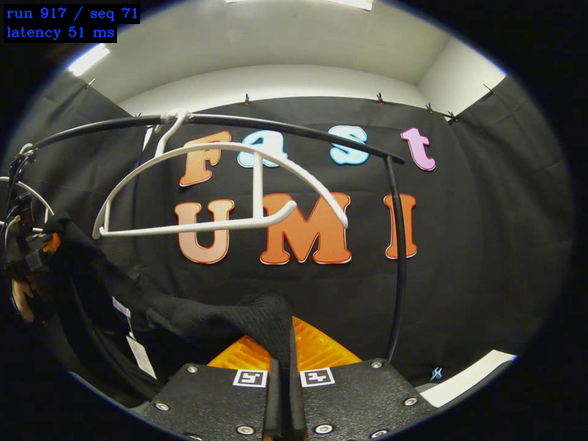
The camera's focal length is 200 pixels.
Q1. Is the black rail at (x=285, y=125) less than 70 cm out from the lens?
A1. yes

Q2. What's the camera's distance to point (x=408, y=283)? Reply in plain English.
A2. From where the picture was taken, point (x=408, y=283) is about 77.0 cm away.

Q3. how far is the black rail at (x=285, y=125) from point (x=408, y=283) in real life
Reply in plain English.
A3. The estimated distance from the black rail at (x=285, y=125) to point (x=408, y=283) is 89.6 cm.

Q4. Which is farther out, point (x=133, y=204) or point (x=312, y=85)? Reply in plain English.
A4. Checking point (x=133, y=204) against point (x=312, y=85), the farther from the camera turns out to be point (x=312, y=85).

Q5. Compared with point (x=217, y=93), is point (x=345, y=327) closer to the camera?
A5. yes

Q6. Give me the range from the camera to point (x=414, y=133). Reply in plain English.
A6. Point (x=414, y=133) has a depth from the camera of 83.8 cm.

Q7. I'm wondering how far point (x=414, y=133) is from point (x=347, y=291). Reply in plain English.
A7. Point (x=347, y=291) and point (x=414, y=133) are 99.2 cm apart.

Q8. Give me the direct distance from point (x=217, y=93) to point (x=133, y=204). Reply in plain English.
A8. A string stretched from point (x=217, y=93) to point (x=133, y=204) would measure 100.9 cm.

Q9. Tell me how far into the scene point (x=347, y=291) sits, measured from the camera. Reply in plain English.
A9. From the viewpoint of this photo, point (x=347, y=291) is 75.7 cm away.

